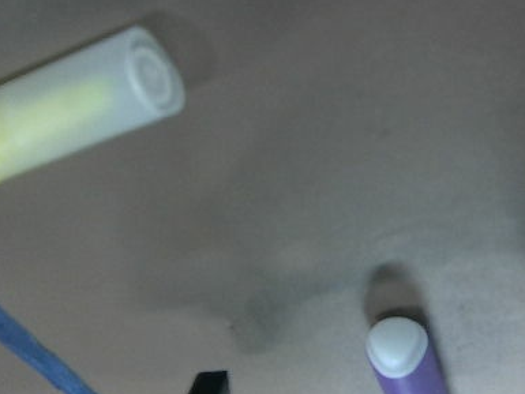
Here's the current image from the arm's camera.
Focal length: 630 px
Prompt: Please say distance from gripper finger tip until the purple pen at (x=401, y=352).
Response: 0.7 inches.

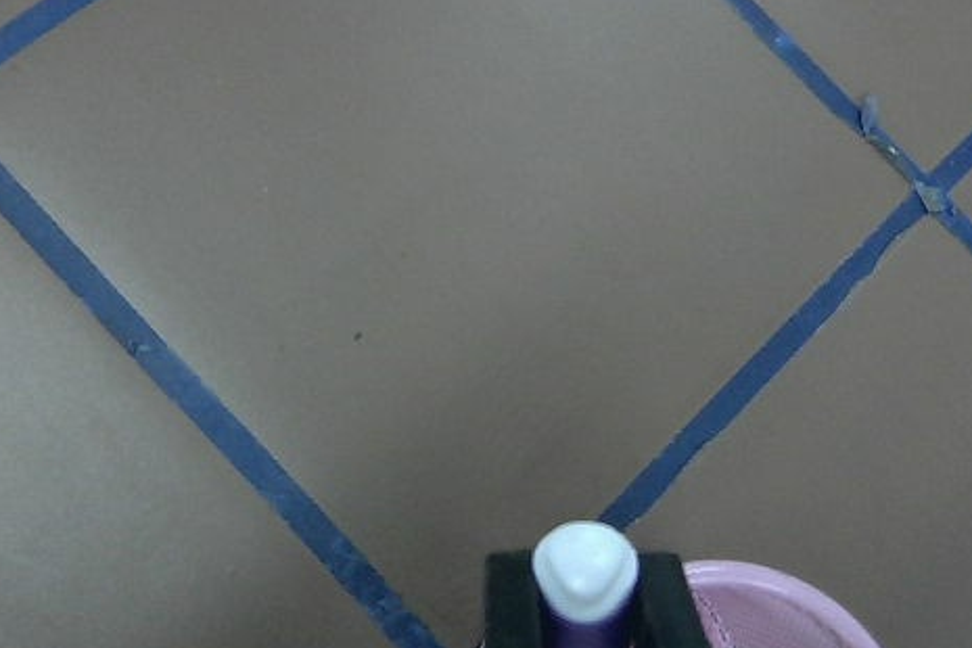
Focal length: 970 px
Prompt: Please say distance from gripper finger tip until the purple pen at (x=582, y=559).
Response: 0.8 inches.

